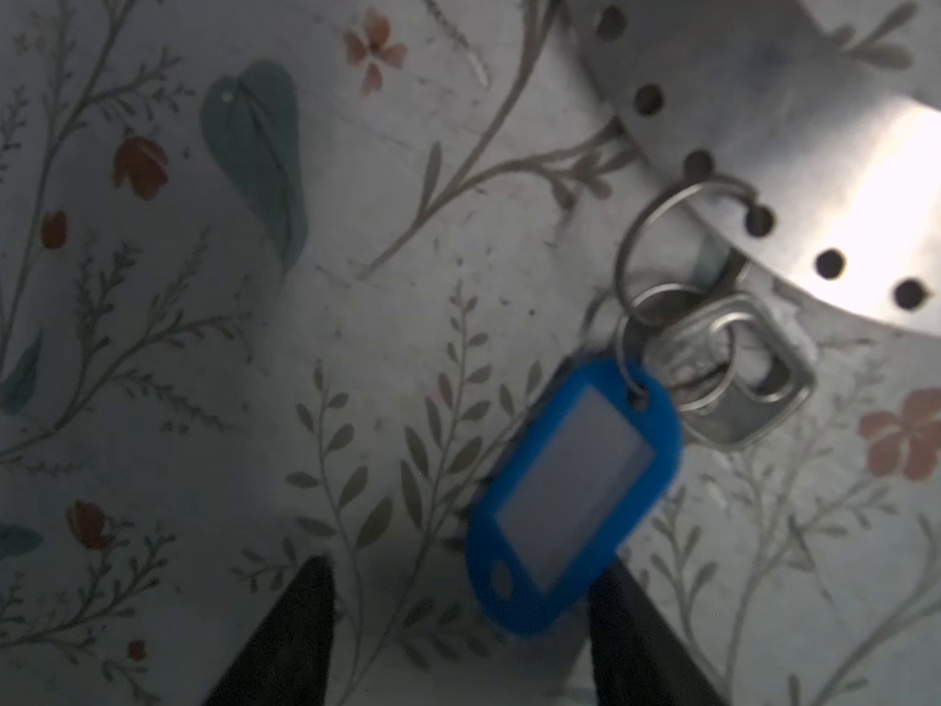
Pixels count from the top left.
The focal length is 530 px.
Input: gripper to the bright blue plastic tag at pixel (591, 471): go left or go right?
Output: Right, I think.
